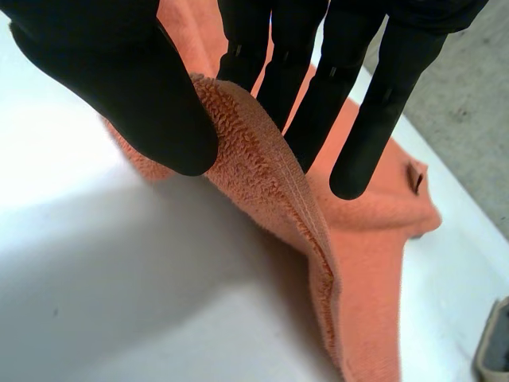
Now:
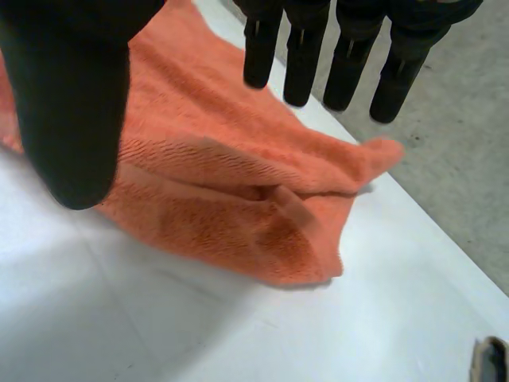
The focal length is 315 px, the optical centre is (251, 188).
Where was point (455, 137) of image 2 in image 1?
[504, 114]
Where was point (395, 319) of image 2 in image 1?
[426, 269]
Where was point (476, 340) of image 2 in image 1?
[496, 299]
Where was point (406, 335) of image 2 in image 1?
[433, 282]
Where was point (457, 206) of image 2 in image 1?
[496, 183]
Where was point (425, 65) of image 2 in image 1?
[483, 39]
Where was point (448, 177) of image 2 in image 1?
[490, 154]
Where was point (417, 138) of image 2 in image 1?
[464, 113]
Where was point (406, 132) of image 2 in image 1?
[454, 106]
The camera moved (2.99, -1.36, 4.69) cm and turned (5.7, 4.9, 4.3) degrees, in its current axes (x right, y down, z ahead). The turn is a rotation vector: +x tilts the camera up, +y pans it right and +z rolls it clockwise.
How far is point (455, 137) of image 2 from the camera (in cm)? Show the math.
Match in image 1: (504, 114)
Lens distortion: small
Without the rotation = (504, 114) rotated by (-5.7, -4.9, -4.3) degrees = (454, 134)
Parallax in y = 134 − 137 = -3 px, too small to triangulate
Depth by eye ≈ 51.9 cm
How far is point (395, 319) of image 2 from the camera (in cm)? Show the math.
Match in image 1: (426, 269)
Lens distortion: small
Without the rotation = (426, 269) rotated by (-5.7, -4.9, -4.3) degrees = (403, 287)
Parallax in y = 287 − 319 = -32 px
Pixels from centre = 287 − 188 = 99 px
Depth = (focal length × move down − pixels from centre × move ahead) / parallax = (315 × (-1.36) − 99 × 4.69) / (-32) = (-428.4 − 464.31) / (-32) = -892.71 / (-32) = 27.9 cm
